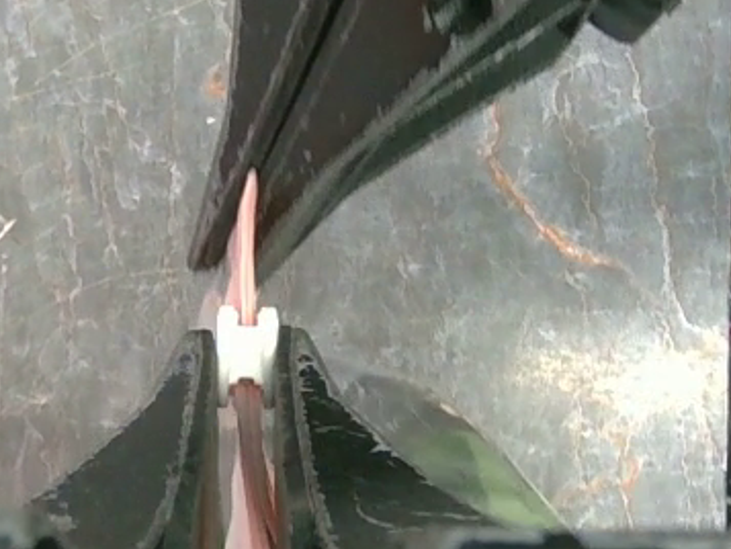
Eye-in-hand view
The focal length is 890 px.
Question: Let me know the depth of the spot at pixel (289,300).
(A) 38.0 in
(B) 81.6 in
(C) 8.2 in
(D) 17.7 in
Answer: D

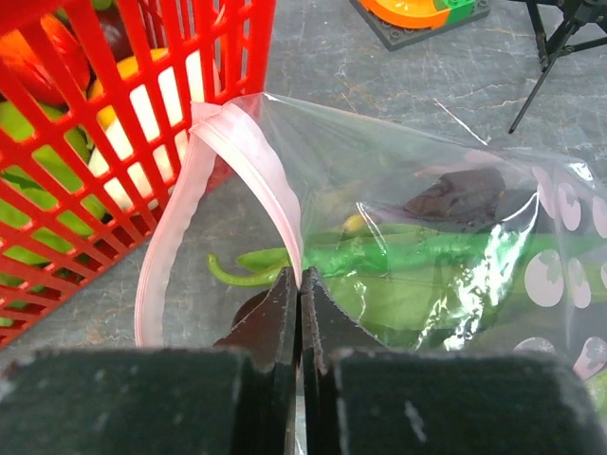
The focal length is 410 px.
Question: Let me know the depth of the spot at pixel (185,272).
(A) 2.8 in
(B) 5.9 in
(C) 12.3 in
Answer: C

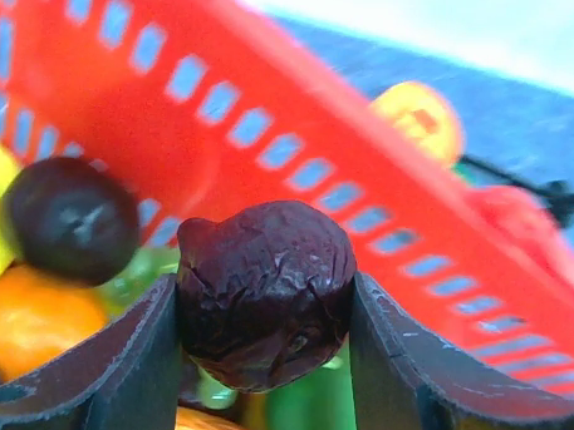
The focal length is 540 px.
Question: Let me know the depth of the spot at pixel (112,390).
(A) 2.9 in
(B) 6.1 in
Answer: A

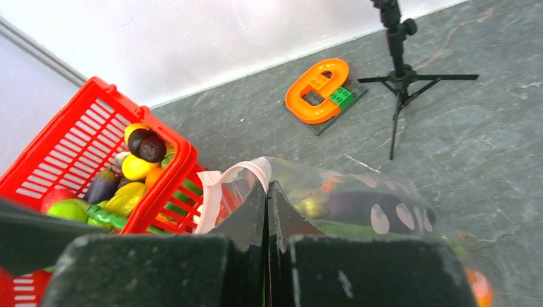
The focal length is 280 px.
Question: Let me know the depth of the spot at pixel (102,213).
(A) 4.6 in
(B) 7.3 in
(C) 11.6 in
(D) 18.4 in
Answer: D

